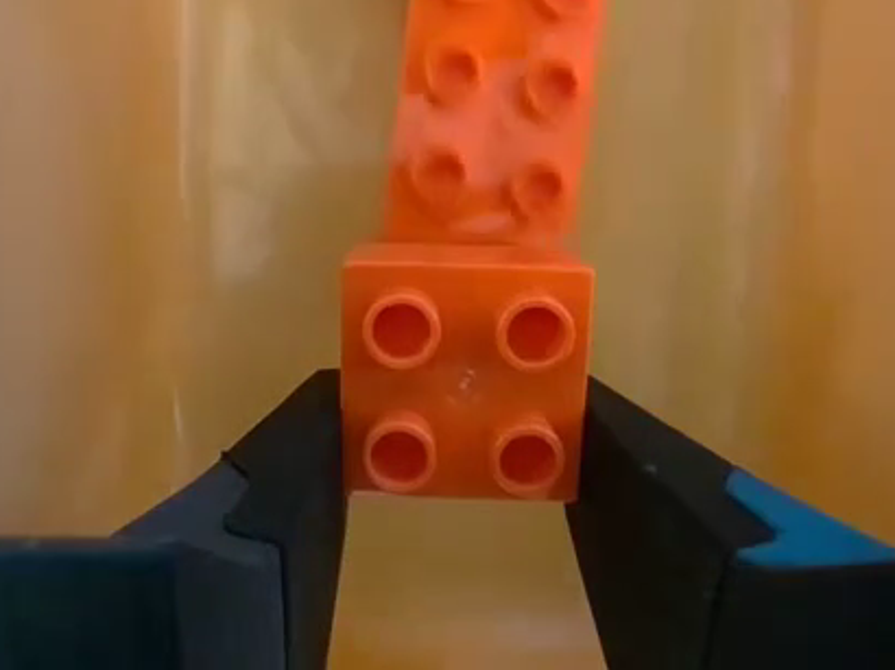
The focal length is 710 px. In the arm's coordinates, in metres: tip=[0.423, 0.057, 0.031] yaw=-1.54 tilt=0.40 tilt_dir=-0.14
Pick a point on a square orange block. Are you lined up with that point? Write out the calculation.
Square orange block: pixel (470, 374)
Going straight down, the gripper lands at: (459, 407)
Error right in the image ≈ -0.002 m
Error up in the image ≈ 0.007 m
Image right, in the arm's axes = (cos(yaw), sin(yaw)) = (cos(-1.54), sin(-1.54)) = (0.031, -1.000)
Image up, in the arm's axes = (-sin(yaw), cos(yaw)) = (1.000, 0.031)
Move = error right · image right + error up · image up = -0.002 · (0.031, -1.000) + 0.007 · (1.000, 0.031) = (0.007, 0.002) m
New position = tip + move = (0.423, 0.057) + (0.007, 0.002) = (0.430, 0.059) m
Distance to move = √(0.007² + 0.002²) = 0.007 m
Lined up (within 0.02 m)? 0.007 < 0.02, so yes
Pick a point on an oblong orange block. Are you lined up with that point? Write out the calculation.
Oblong orange block: pixel (494, 86)
Going straight down, the gripper lands at: (459, 407)
Error right in the image ≈ 0.004 m
Error up in the image ≈ 0.047 m
Image right, in the arm's axes = (cos(yaw), sin(yaw)) = (cos(-1.54), sin(-1.54)) = (0.031, -1.000)
Image up, in the arm's axes = (-sin(yaw), cos(yaw)) = (1.000, 0.031)
Move = error right · image right + error up · image up = 0.004 · (0.031, -1.000) + 0.047 · (1.000, 0.031) = (0.047, -0.003) m
New position = tip + move = (0.423, 0.057) + (0.047, -0.003) = (0.470, 0.054) m
Distance to move = √(0.047² + (-0.003)²) = 0.047 m
Lined up (within 0.02 m)? 0.047 ≥ 0.02, so no
